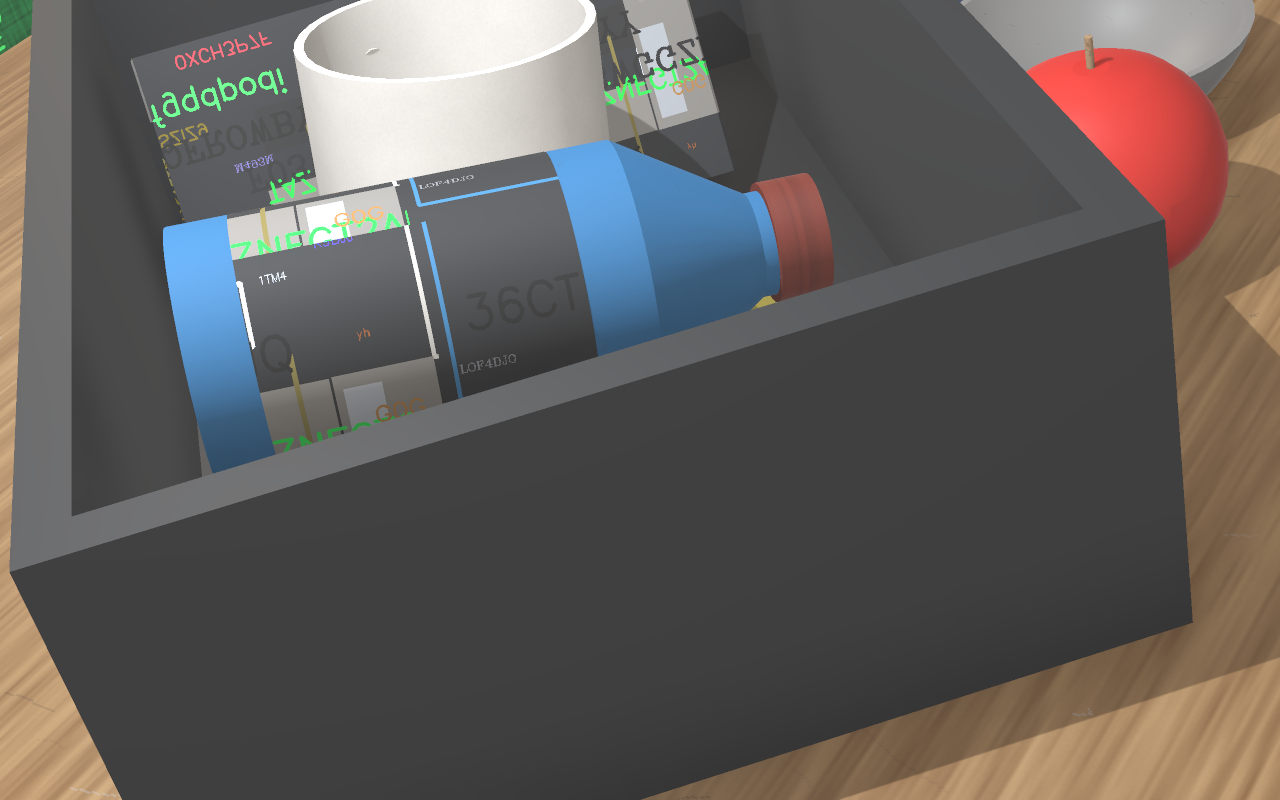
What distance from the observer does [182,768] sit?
477 millimetres

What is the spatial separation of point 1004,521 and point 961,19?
0.471 feet

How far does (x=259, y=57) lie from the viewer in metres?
0.698

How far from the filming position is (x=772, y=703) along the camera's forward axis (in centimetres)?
50.8

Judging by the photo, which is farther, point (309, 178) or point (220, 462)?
point (309, 178)

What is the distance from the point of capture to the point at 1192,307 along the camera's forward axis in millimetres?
635

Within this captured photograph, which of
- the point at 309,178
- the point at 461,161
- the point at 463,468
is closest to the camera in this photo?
the point at 463,468

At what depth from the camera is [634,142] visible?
2.353 feet

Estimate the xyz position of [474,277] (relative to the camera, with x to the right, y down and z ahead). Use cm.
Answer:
(-3.8, -2.8, 47.4)

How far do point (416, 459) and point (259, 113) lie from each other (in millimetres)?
288

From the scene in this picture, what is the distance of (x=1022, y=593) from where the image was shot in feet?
1.664

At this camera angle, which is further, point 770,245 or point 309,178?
point 309,178

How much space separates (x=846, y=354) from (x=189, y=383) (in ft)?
0.480

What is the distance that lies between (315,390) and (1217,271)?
0.310 m

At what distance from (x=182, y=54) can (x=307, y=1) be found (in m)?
0.087

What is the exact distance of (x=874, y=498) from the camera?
18.94 inches

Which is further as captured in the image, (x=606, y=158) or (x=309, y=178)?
(x=309, y=178)

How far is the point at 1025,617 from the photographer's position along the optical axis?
0.512 m

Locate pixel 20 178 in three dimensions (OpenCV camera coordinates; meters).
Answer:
(-0.261, -0.093, 0.879)

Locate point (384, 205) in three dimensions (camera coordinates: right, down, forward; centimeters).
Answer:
(-5.9, -4.5, 48.4)

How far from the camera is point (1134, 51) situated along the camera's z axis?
0.634m

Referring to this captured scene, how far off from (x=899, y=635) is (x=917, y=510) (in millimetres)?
37

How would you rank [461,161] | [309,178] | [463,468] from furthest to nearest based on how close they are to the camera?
[309,178]
[461,161]
[463,468]
